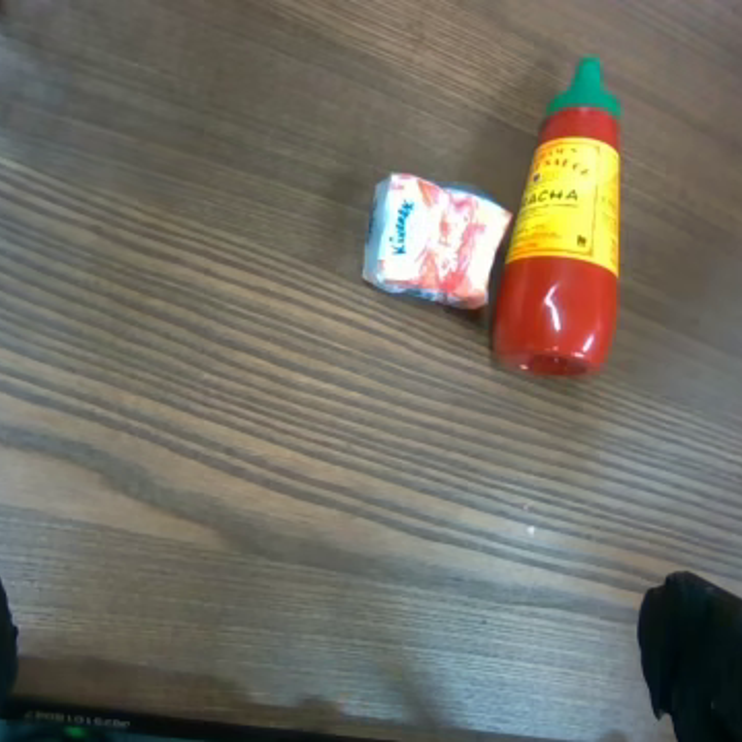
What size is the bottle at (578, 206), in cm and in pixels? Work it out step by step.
True size ≈ 15.9 cm
Endpoints: (542, 374), (604, 88)
Size in pixels = √((604 - 542)² + (374 - 88)²) = 293 px
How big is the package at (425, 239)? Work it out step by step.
True size ≈ 6.6 cm
Endpoints: (370, 227), (495, 255)
Size in pixels = √((495 - 370)² + (255 - 227)²) = 128 px
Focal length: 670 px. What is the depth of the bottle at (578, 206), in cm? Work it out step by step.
Distance from the camera = focal length × true size / size in pixels = 670 × 15.9 / 293 = 36.4 cm
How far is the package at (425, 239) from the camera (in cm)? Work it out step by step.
Distance from the camera = focal length × true size / size in pixels = 670 × 6.6 / 128 = 34.5 cm
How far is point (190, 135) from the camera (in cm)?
32.6
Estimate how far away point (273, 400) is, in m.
0.34
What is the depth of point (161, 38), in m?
0.32
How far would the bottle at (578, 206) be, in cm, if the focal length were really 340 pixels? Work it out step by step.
Distance from the camera = focal length × true size / size in pixels = 340 × 15.9 / 293 = 18.5 cm
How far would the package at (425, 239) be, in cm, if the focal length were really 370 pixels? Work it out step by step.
Distance from the camera = focal length × true size / size in pixels = 370 × 6.6 / 128 = 19.1 cm
